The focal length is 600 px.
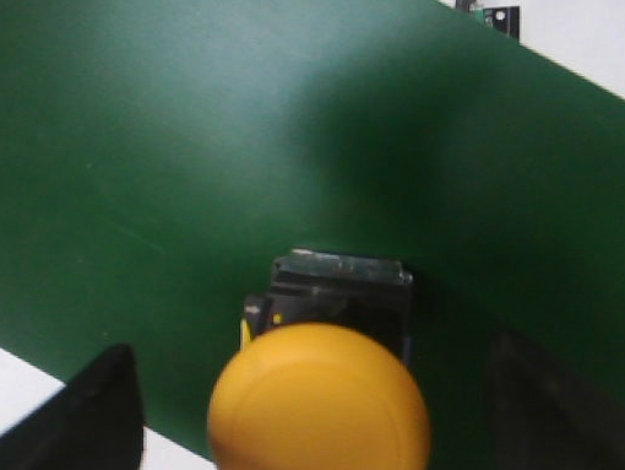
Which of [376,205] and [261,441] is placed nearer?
[261,441]

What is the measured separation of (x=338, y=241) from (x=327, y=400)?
0.07 m

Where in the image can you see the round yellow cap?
(319, 425)

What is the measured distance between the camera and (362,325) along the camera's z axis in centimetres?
12.5

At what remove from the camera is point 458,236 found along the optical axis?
0.550ft

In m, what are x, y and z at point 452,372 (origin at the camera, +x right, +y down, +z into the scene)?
(0.040, 0.039, 0.176)

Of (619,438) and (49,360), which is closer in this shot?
(619,438)

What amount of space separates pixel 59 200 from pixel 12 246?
2.1 centimetres

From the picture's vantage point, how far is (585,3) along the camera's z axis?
0.713ft

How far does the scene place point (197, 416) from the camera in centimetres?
18.7

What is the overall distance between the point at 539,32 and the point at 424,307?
0.384ft

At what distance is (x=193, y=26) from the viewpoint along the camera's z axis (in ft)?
0.54

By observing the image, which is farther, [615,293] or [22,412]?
[22,412]

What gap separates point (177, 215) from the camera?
0.17 metres

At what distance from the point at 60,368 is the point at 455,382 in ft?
0.40

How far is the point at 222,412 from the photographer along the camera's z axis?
10.7 cm

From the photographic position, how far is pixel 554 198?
0.16 metres

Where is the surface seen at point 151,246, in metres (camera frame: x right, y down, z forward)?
(-0.048, 0.003, 0.178)
